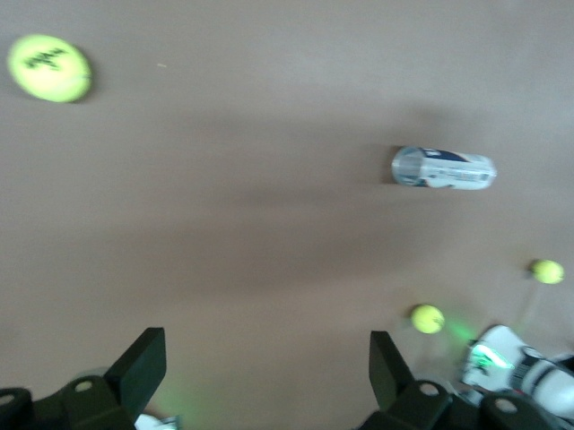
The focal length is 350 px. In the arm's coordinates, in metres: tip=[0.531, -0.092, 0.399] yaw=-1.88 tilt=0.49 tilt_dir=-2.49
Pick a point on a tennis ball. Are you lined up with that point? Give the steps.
Tennis ball: at (47, 66)
Where the gripper would land: (171, 174)
Error right in the image ≈ -0.115 m
Error up in the image ≈ 0.143 m
Image right, in the arm's axes = (cos(yaw), sin(yaw)) = (cos(-1.88), sin(-1.88)) = (-0.304, -0.953)
Image up, in the arm's axes = (-sin(yaw), cos(yaw)) = (0.953, -0.304)
Move = error right * image right + error up * image up = -0.115 * (-0.304, -0.953) + 0.143 * (0.953, -0.304) = (0.171, 0.066) m
Target = tip + move = (0.531, -0.092) + (0.171, 0.066) = (0.702, -0.026) m
Length of the move = sqrt(0.171^2 + 0.066^2) = 0.183 m
Lined up (within 0.02 m)? 0.183 >= 0.02, so no
